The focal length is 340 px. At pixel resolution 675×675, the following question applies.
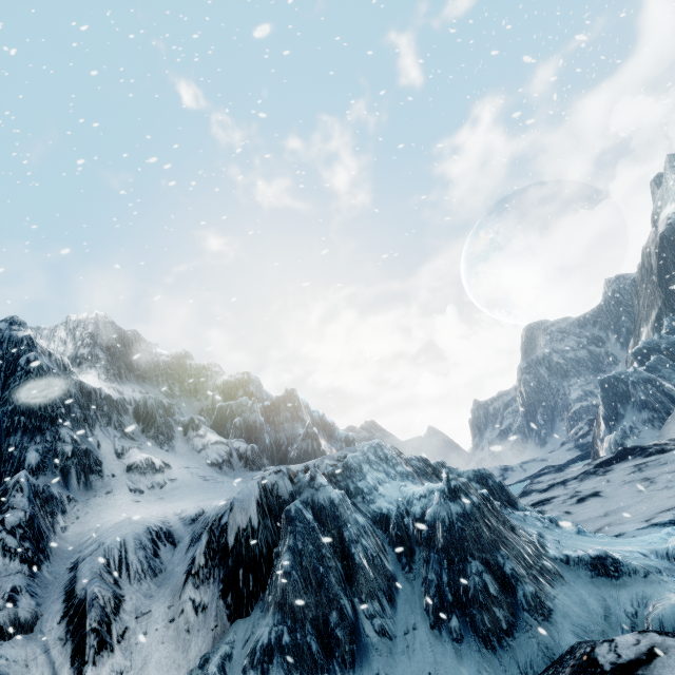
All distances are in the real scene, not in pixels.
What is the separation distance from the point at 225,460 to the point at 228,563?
13716mm

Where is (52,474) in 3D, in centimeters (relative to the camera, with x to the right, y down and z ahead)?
(-1232, 590, 1457)

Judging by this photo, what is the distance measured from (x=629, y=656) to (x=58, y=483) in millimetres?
18730

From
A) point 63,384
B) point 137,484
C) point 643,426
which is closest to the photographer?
point 137,484

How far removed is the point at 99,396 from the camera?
21.7 metres

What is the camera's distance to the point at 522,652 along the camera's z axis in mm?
5512

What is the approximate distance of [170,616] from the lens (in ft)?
24.8

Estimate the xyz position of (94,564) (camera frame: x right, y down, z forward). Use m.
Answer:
(-5.95, 5.56, 8.26)

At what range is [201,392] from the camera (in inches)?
1304

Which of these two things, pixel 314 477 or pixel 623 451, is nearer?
pixel 314 477

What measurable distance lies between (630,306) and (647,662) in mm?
93314

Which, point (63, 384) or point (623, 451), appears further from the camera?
point (623, 451)

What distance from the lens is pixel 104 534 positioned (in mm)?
10695

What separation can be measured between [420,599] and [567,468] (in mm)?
39700

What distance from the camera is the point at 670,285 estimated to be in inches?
1703

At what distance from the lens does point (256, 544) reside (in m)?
8.24

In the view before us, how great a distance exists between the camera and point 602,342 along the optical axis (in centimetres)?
7769

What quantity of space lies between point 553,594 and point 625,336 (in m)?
88.1

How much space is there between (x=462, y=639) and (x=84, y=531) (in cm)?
1268

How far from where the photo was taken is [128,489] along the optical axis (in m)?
15.5

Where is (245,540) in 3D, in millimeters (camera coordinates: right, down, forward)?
(-2277, 5010, 8328)

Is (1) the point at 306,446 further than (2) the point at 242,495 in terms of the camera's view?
Yes

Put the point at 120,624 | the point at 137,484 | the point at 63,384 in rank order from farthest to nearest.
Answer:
the point at 63,384, the point at 137,484, the point at 120,624
